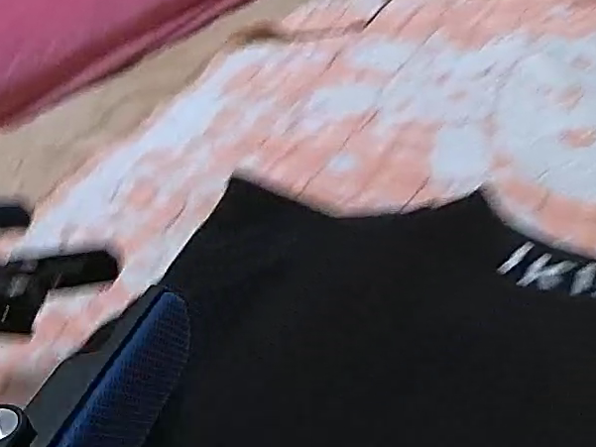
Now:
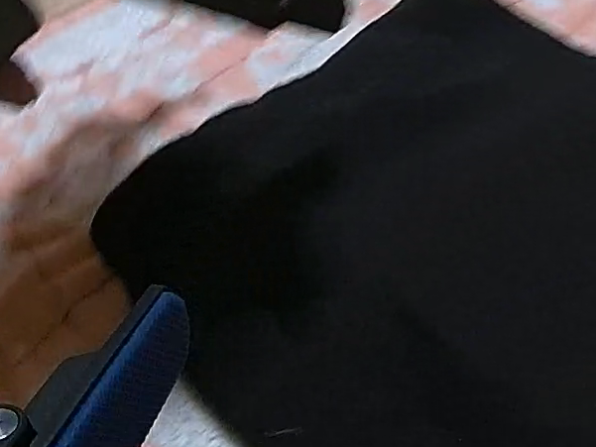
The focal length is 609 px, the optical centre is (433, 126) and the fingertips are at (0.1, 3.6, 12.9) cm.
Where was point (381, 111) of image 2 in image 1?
[203, 305]
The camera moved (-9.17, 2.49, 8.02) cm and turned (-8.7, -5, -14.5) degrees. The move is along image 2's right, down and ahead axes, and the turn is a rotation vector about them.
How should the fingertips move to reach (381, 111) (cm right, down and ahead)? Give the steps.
In image 1: (203, 305)
Lens distortion: too large to triangulate
Depth by eye ≈ 24.7 cm
Right of the camera = (x − centre x) × depth ÷ focal length = (381 − 433) × 24.7 ÷ 609 = -2.1 cm
Down from the camera = (y − centre y) × depth ÷ focal length = (111 − 126) × 24.7 ÷ 609 = -0.6 cm
Offset = (right, down, depth) − fingertips = (-2.1, -0.6, 24.7) − (0.1, 3.6, 12.9) = (-2.2, -4.2, 11.8) cm
Is that point where the fingertips would close? no
